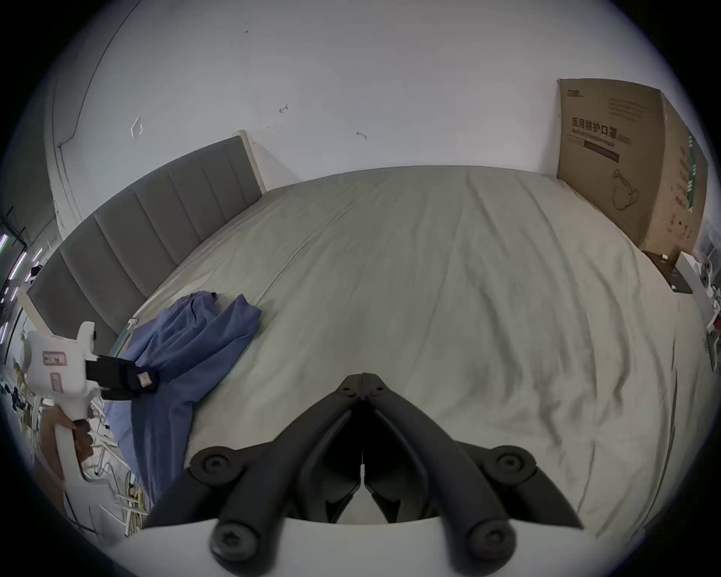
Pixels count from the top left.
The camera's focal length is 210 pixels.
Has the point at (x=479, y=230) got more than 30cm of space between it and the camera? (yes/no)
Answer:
yes
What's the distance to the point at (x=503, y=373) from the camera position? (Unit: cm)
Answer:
17.3
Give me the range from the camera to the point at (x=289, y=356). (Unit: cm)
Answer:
24.1
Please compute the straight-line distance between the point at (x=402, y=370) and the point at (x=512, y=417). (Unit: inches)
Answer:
4.8
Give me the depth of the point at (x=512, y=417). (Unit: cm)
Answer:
14.0
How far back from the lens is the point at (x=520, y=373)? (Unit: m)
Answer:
0.167
